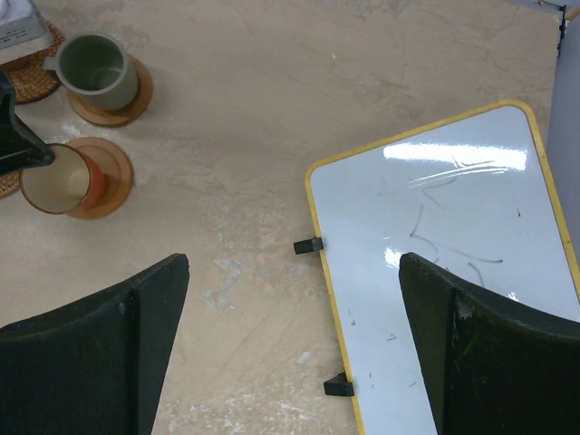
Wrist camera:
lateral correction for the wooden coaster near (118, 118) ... Left
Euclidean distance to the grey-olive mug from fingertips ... 36.1 centimeters
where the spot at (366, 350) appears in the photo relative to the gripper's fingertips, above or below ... Below
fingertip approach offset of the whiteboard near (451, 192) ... 13.6 centimeters
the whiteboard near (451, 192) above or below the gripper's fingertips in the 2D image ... Above
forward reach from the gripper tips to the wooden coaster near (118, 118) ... 25.2 centimeters
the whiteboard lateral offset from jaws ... 13.9 centimeters to the right
